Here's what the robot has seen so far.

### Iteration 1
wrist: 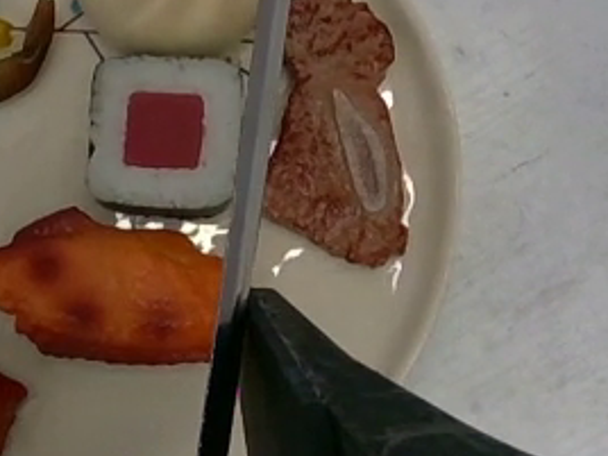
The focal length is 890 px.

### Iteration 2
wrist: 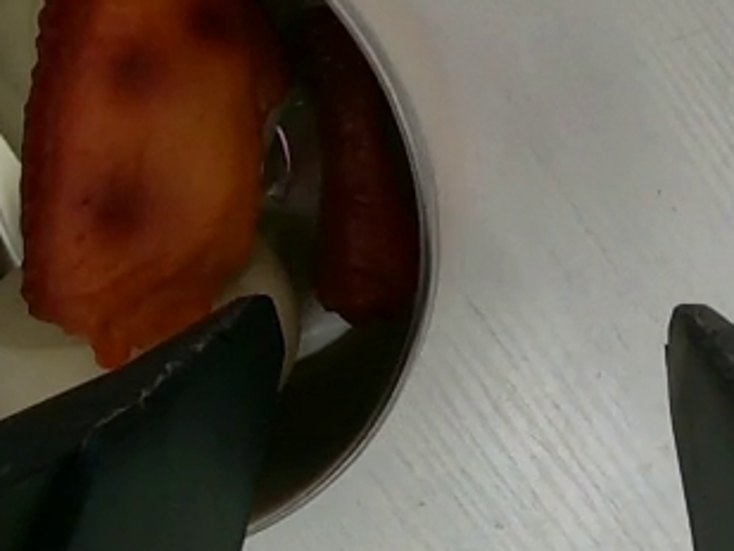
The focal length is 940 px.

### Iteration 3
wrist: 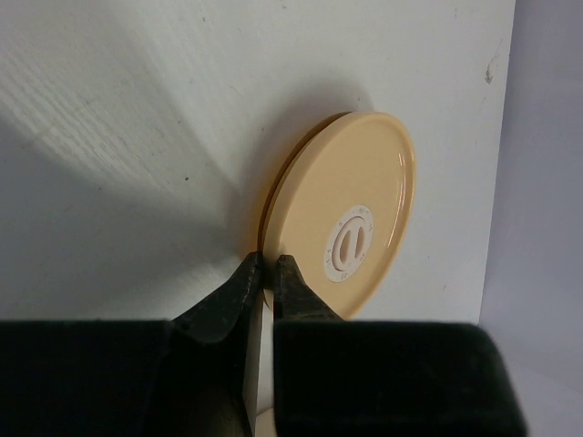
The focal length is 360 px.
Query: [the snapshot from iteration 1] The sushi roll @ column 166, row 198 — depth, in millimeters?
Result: Around 237 mm.

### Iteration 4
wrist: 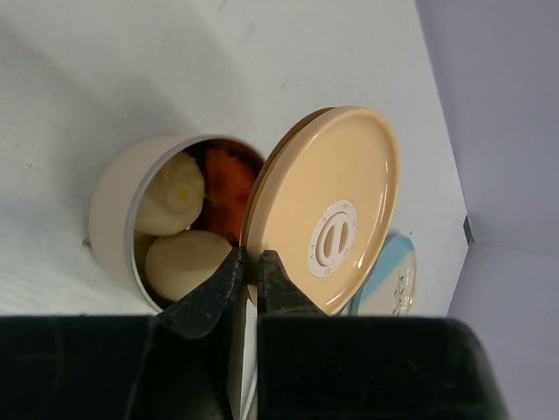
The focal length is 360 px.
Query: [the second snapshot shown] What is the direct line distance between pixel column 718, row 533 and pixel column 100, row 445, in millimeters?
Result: They're about 70 mm apart.
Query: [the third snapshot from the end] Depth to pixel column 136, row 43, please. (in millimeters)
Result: Roughly 157 mm.
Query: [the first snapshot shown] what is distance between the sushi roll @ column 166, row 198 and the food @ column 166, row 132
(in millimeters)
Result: Roughly 18 mm in a straight line.
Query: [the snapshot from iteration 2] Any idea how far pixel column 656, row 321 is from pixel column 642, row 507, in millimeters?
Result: They're about 47 mm apart.
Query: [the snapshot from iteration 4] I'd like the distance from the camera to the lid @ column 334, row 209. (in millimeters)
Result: 181 mm from the camera.
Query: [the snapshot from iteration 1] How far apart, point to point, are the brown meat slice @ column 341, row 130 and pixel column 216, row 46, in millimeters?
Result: 42 mm or so.
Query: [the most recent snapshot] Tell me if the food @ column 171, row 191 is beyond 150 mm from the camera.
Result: Yes
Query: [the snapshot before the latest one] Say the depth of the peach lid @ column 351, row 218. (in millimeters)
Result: Looks like 180 mm.
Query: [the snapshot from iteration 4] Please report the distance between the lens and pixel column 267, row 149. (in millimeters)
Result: Looks like 327 mm.
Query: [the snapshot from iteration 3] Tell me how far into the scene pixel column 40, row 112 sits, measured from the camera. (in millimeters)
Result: It's roughly 87 mm from the lens.
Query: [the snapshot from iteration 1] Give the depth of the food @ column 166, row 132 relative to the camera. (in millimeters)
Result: It's roughly 239 mm from the lens.
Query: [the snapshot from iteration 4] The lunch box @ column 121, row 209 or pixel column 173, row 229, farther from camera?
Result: Pixel column 173, row 229 is farther.
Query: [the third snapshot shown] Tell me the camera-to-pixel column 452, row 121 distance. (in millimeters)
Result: 300 mm from the camera.
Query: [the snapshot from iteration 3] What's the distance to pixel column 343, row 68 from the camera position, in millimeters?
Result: 170 mm or so.
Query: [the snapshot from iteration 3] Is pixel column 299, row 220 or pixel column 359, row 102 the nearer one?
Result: Pixel column 299, row 220 is closer to the camera.
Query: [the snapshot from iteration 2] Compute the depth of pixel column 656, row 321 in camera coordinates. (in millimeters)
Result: 205 mm from the camera.
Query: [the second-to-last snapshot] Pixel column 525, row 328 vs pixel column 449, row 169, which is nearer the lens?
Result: It looks like pixel column 449, row 169 is nearer.
